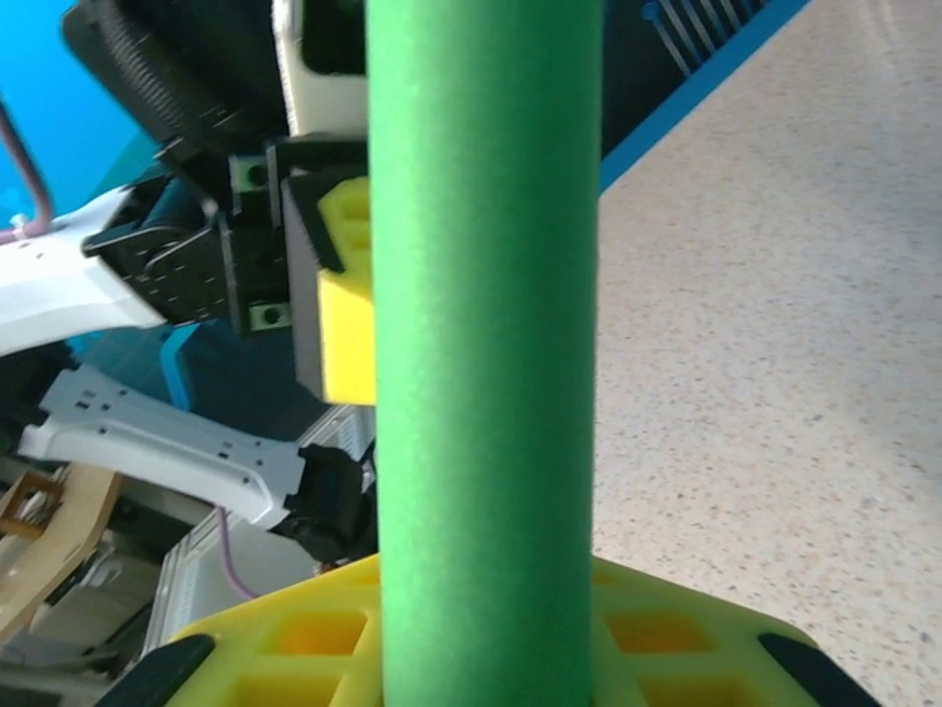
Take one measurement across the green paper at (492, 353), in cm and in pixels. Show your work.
Real span ≈ 1.9 cm
Endpoints: (377, 353), (593, 353)
Span in pixels = 593 - 377 = 216 px
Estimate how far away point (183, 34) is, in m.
0.192
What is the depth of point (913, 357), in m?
0.359
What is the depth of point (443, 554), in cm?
4.8
